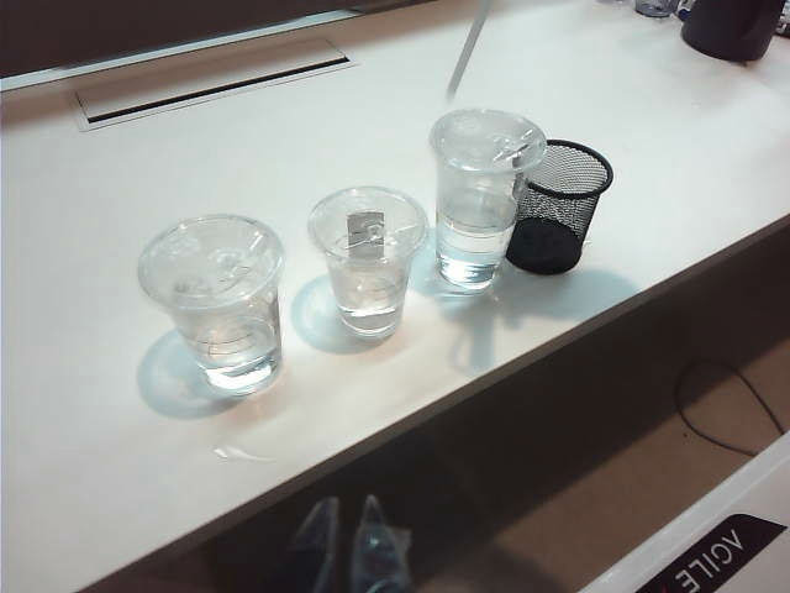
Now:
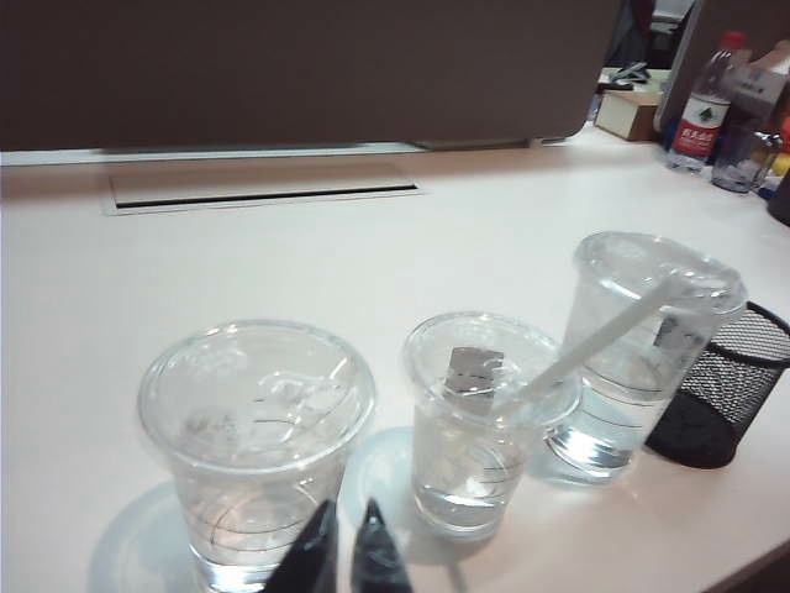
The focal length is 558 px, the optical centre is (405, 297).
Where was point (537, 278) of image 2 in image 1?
hidden
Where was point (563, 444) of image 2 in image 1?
[446, 271]
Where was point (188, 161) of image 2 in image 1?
[138, 64]
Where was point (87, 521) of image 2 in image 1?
[129, 356]
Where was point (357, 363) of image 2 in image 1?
[269, 236]
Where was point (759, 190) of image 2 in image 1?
[679, 12]
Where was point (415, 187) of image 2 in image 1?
[346, 59]
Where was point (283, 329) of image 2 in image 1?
[222, 220]
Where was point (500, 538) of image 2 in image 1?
[397, 334]
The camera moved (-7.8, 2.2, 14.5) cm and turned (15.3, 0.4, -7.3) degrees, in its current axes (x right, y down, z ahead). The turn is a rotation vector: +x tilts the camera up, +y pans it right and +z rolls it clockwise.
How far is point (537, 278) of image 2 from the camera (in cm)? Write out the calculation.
In image 1: hidden, so can't triangulate
Depth by eye ≈ 61.9 cm
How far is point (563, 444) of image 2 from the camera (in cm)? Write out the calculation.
In image 1: (446, 271)
Lens distortion: small
Without the rotation = (446, 271) rotated by (-15.3, -0.4, 7.3) degrees = (436, 427)
Shift in x = 436 − 563 = -127 px
Pixels from centre = 436 − 405 = 31 px
Depth = (focal length × move right − pixels from centre × move ahead) / shift = (558 × (-7.8) − 31 × 14.5) / (-127) = (-4352.4 − 449.5) / (-127) = -4801.9 / (-127) = 37.8 cm
